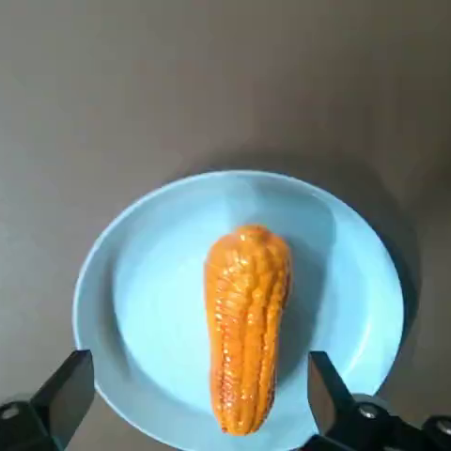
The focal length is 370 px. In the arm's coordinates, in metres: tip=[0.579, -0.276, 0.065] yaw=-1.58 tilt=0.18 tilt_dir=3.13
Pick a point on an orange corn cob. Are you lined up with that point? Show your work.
Orange corn cob: pixel (247, 267)
Where the gripper would land: (205, 323)
Offset right in the picture ≈ 0.020 m
Offset up in the picture ≈ 0.033 m
Picture right, in the arm's axes = (cos(yaw), sin(yaw)) = (cos(-1.58), sin(-1.58)) = (-0.009, -1.000)
Picture up, in the arm's axes = (-sin(yaw), cos(yaw)) = (1.000, -0.009)
Move = offset right · picture right + offset up · picture up = 0.020 · (-0.009, -1.000) + 0.033 · (1.000, -0.009) = (0.033, -0.020) m
Goal = tip + move = (0.579, -0.276) + (0.033, -0.020) = (0.612, -0.296) m
Length of the move = √(0.033² + (-0.020)²) = 0.039 m
Lined up (within 0.02 m)? 0.039 ≥ 0.02, so no
